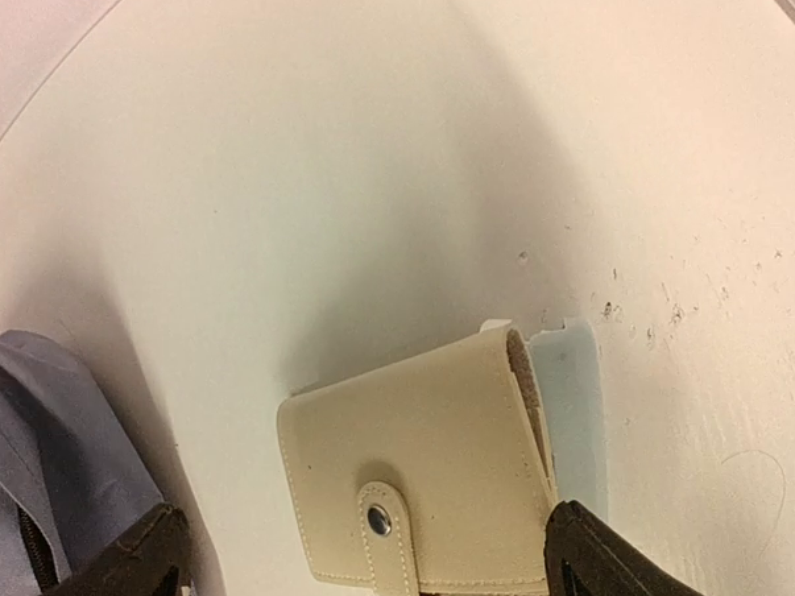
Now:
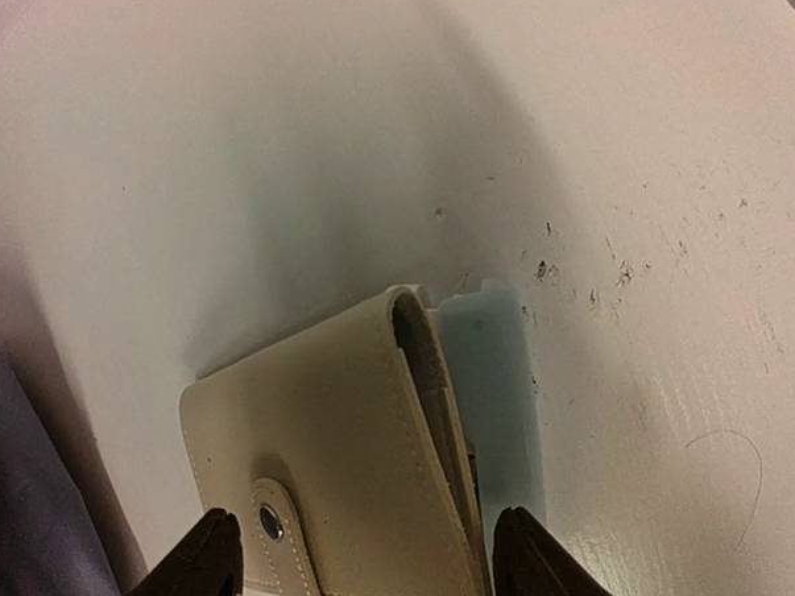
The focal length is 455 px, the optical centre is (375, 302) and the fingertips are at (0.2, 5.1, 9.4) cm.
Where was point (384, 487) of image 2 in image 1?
[493, 486]
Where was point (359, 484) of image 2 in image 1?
[470, 485]
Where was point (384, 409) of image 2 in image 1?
[497, 421]
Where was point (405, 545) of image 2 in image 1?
[507, 534]
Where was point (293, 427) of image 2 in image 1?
[409, 439]
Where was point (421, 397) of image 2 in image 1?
[528, 412]
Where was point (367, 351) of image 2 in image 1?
[484, 374]
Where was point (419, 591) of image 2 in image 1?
[518, 571]
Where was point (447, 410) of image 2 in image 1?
[539, 425]
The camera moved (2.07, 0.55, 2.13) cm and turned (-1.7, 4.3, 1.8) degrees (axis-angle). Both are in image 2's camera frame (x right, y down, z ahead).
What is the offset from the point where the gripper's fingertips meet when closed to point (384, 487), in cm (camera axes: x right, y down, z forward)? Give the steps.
Match in image 1: (493, 486)
Lens distortion: too large to triangulate
Depth ≈ 8.9 cm
Right of the camera ≈ 0.2 cm
Down from the camera ≈ 3.8 cm
Offset = (right, down, depth) - fingertips = (0.2, 3.8, 8.9) - (0.2, 5.1, 9.4) = (0.0, -1.3, -0.5) cm
Between the fingers? maybe
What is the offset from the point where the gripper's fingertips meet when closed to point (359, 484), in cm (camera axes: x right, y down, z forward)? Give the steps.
Match in image 1: (470, 485)
Lens distortion: too large to triangulate
Depth ≈ 9.3 cm
Right of the camera ≈ -0.3 cm
Down from the camera ≈ 3.9 cm
Offset = (right, down, depth) - fingertips = (-0.3, 3.9, 9.3) - (0.2, 5.1, 9.4) = (-0.5, -1.2, -0.1) cm
Between the fingers? maybe
